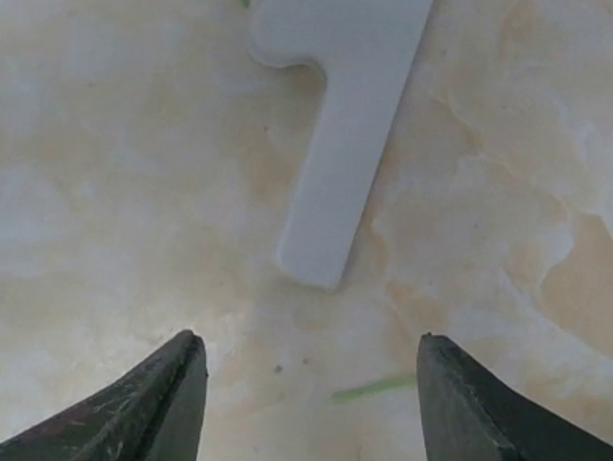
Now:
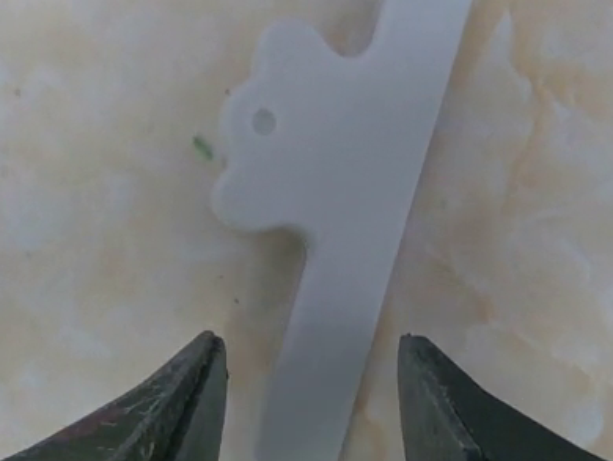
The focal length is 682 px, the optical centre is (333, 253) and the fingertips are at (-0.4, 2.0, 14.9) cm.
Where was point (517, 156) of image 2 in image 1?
[509, 14]
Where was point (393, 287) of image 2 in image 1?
[398, 121]
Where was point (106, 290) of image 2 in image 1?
[155, 118]
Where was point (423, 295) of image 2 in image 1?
[423, 128]
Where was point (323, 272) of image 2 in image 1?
[339, 103]
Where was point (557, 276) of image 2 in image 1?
[538, 117]
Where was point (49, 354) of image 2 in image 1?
[105, 167]
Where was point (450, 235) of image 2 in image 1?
[448, 80]
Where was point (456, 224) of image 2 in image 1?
[454, 70]
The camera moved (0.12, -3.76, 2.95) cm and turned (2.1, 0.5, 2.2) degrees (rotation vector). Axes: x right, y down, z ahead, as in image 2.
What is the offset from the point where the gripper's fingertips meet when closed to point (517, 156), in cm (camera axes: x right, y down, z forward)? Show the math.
Match in image 1: (509, 14)
Lens distortion: small
Corrected for the turn = (509, 14) rotated by (-2.1, -0.5, -2.2) degrees = (492, 36)
Shift in y = 36 - 156 = -120 px
Pixels from centre = 36 - 253 = -217 px
Depth = (focal length * move down - pixels from centre * move ahead) / shift = (682 * (-3.76) - (-217) * 2.95) / (-120) = (-2564.32 - (-640.15)) / (-120) = -1924.17 / (-120) = 16.0 cm
Right of the camera = (x - centre x) * depth / focal length = (517 - 333) * 16.0 / 682 = 4.3 cm
Down from the camera = (y - centre y) * depth / focal length = (156 - 253) * 16.0 / 682 = -2.3 cm
From the fingertips = (right, down, depth) - fingertips = (4.3, -2.3, 16.0) - (-0.4, 2.0, 14.9) = (4.7, -4.3, 1.1) cm
Between the fingers? no
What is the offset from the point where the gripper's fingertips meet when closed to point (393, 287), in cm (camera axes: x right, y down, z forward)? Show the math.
Match in image 1: (398, 121)
Lens distortion: small
Corrected for the turn = (398, 121) rotated by (-2.1, -0.5, -2.2) degrees = (387, 145)
Shift in y = 145 - 287 = -142 px
Pixels from centre = 145 - 253 = -108 px
Depth = (focal length * move down - pixels from centre * move ahead) / shift = (682 * (-3.76) - (-108) * 2.95) / (-142) = (-2564.32 - (-318.6)) / (-142) = -2245.72 / (-142) = 15.8 cm
Right of the camera = (x - centre x) * depth / focal length = (393 - 333) * 15.8 / 682 = 1.4 cm
Down from the camera = (y - centre y) * depth / focal length = (287 - 253) * 15.8 / 682 = 0.8 cm
From the fingertips = (right, down, depth) - fingertips = (1.4, 0.8, 15.8) - (-0.4, 2.0, 14.9) = (1.8, -1.2, 0.9) cm
Between the fingers? no
